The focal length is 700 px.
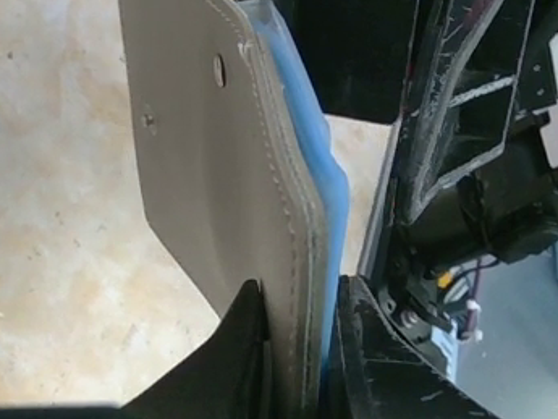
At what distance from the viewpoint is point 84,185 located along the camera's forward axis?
1.130 feet

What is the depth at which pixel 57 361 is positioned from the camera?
0.981 ft

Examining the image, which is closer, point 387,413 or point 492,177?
point 387,413

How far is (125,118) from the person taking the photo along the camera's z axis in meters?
0.38

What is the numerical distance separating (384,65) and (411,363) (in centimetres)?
14.8

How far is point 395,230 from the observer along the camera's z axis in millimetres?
555

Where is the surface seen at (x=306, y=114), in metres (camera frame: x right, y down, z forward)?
(0.005, -0.016, 0.115)

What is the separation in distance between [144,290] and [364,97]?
0.17 meters

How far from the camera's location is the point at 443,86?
0.610 feet

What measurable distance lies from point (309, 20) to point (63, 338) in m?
0.17

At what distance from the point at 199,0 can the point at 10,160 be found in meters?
0.20

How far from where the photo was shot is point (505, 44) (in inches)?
8.23

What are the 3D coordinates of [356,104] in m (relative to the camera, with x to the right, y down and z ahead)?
(0.027, -0.036, 0.240)

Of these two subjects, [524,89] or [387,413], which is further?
[524,89]

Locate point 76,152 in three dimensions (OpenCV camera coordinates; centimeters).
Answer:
(-9.9, -2.8, 34.8)

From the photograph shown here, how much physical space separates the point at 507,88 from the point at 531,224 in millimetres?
292

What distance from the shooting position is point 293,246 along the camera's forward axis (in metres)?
0.11

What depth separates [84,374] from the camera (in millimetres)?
307

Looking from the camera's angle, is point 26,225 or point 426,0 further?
point 26,225

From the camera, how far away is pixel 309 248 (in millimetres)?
103

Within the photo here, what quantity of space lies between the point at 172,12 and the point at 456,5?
81mm

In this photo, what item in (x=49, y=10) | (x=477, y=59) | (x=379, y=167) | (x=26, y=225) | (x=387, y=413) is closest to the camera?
(x=387, y=413)

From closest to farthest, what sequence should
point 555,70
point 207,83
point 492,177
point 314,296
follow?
point 314,296, point 207,83, point 555,70, point 492,177
